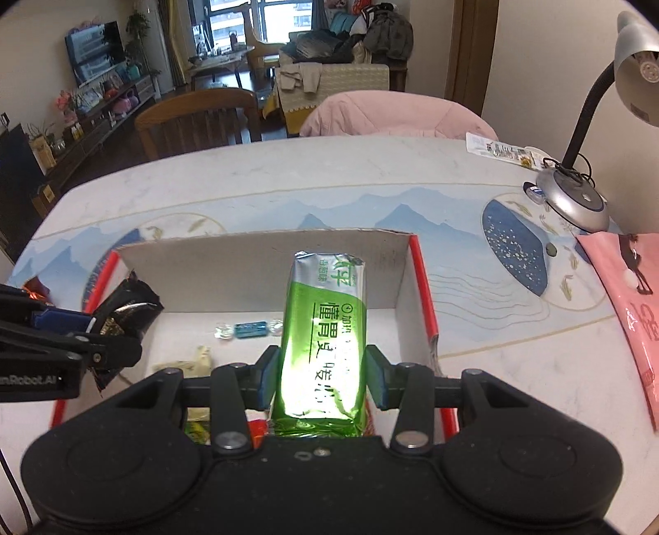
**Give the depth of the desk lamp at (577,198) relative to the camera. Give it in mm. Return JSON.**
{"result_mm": 400}

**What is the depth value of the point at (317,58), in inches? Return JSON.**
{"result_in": 65.6}

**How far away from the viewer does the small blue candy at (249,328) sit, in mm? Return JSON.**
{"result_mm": 302}

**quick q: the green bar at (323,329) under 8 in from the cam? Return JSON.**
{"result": true}

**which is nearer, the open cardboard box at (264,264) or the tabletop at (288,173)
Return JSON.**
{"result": "open cardboard box"}

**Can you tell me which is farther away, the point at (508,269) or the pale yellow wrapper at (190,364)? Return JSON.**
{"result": "point at (508,269)"}

